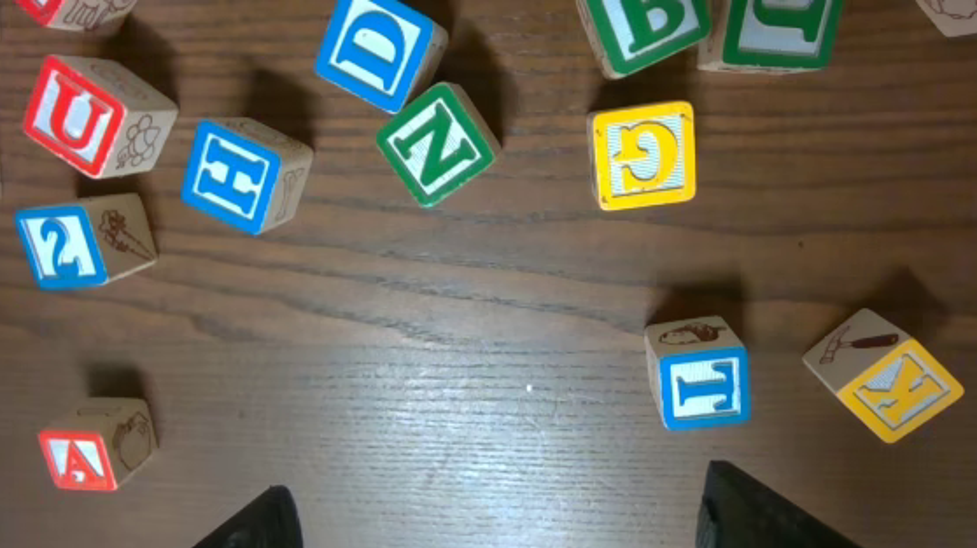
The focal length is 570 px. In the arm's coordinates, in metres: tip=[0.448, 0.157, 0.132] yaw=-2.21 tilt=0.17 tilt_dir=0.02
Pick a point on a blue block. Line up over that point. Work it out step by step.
Blue block: at (233, 165)
Going straight down, the gripper lands at: (520, 298)
Error right in the image ≈ -0.095 m
Error up in the image ≈ 0.053 m
Image right, in the arm's axes = (cos(yaw), sin(yaw)) = (cos(-2.21), sin(-2.21)) = (-0.597, -0.803)
Image up, in the arm's axes = (-sin(yaw), cos(yaw)) = (0.803, -0.597)
Move = error right * image right + error up * image up = -0.095 * (-0.597, -0.803) + 0.053 * (0.803, -0.597) = (0.099, 0.045) m
Target = tip + move = (0.448, 0.157) + (0.099, 0.045) = (0.547, 0.202) m
Length of the move = sqrt(0.099^2 + 0.045^2) = 0.109 m
Lined up to begin with (within 0.02 m)? 0.109 >= 0.02, so no
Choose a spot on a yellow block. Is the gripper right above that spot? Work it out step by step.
Yellow block: at (641, 140)
Going straight down, the gripper lands at: (520, 298)
Error right in the image ≈ 0.037 m
Error up in the image ≈ 0.060 m
Image right, in the arm's axes = (cos(yaw), sin(yaw)) = (cos(-2.21), sin(-2.21)) = (-0.597, -0.803)
Image up, in the arm's axes = (-sin(yaw), cos(yaw)) = (0.803, -0.597)
Move = error right * image right + error up * image up = 0.037 * (-0.597, -0.803) + 0.060 * (0.803, -0.597) = (0.026, -0.066) m
Target = tip + move = (0.448, 0.157) + (0.026, -0.066) = (0.474, 0.091) m
Length of the move = sqrt(0.026^2 + (-0.066)^2) = 0.071 m
Lined up (within 0.02 m)? 0.071 >= 0.02, so no
